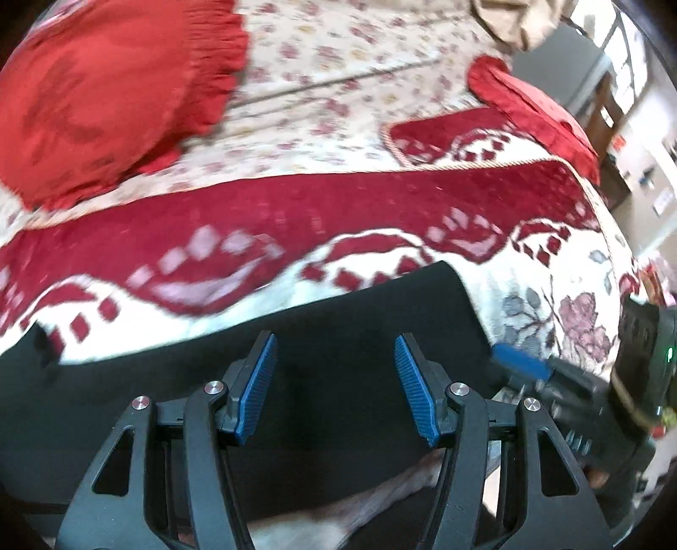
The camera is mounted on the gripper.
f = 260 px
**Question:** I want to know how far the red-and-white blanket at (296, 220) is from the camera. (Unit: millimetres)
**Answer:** approx. 213 mm

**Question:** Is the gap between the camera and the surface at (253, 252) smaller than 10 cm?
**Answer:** no

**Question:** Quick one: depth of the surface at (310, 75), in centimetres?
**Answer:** approx. 30.9 cm

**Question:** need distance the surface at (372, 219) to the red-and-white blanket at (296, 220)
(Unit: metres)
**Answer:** approx. 0.070 m

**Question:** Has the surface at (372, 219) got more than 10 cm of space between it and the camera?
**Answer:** yes

